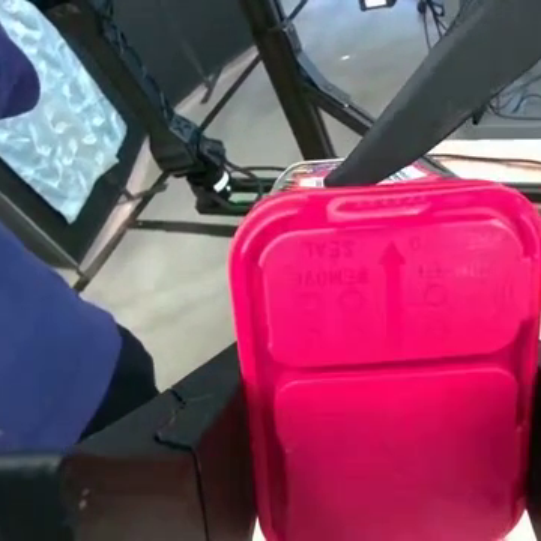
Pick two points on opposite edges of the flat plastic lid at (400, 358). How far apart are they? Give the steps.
Real span: about 4.3 cm
Edges: (239, 358), (537, 358)
Span in pixels = 537 - 239 = 298 px
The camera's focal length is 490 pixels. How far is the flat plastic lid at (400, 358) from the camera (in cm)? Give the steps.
Depth = focal length * real span / span in pixels = 490 * 4.3 / 298 = 7.1 cm
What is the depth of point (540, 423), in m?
0.09
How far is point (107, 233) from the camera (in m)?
2.43
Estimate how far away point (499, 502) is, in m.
0.08
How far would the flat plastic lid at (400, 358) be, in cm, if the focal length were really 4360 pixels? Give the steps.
Depth = focal length * real span / span in pixels = 4360 * 4.3 / 298 = 62.9 cm
